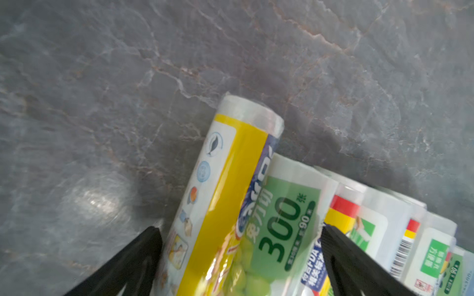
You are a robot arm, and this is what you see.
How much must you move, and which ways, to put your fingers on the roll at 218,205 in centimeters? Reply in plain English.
To get to the roll at 218,205: 0.9 cm left, 3.1 cm up and 0.6 cm back.

